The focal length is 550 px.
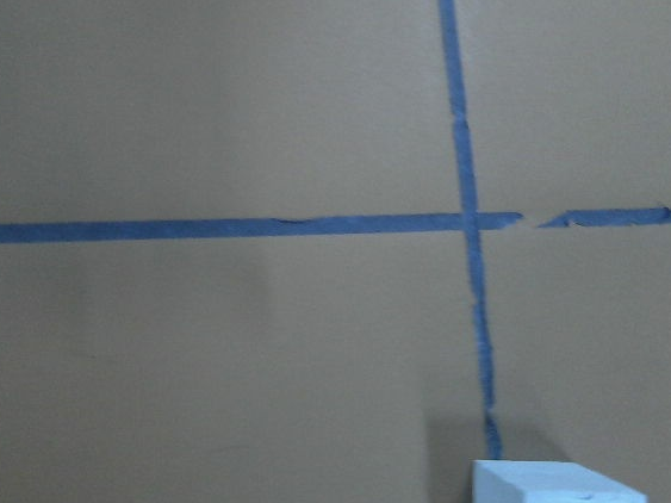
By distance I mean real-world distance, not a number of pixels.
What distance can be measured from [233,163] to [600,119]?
222 millimetres

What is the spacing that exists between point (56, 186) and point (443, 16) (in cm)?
24.1

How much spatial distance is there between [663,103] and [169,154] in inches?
11.81

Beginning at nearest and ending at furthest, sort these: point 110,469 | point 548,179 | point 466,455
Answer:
point 110,469 → point 466,455 → point 548,179

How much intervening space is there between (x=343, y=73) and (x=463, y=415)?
0.205 m

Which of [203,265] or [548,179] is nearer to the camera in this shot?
[203,265]

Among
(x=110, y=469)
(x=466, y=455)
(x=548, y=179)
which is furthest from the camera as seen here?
(x=548, y=179)

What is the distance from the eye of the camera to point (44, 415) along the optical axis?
28.1 cm

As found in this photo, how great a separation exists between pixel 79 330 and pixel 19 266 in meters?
0.045

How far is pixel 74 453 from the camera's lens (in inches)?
11.04

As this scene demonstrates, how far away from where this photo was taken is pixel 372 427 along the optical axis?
298mm

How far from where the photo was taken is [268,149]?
31.0cm

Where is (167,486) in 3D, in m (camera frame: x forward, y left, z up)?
(0.283, 0.085, -0.120)

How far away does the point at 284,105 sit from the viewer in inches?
12.38

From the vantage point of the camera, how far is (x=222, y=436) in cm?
28.9

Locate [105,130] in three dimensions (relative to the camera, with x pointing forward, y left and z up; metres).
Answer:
(0.302, 0.124, 0.065)

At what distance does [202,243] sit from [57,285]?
0.076 m

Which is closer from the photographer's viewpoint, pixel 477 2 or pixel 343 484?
pixel 343 484

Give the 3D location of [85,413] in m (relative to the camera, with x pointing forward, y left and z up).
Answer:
(0.283, 0.127, -0.082)

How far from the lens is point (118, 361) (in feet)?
0.945

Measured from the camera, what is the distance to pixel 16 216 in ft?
0.955

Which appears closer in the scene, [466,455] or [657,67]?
[466,455]

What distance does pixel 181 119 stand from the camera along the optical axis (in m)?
0.307
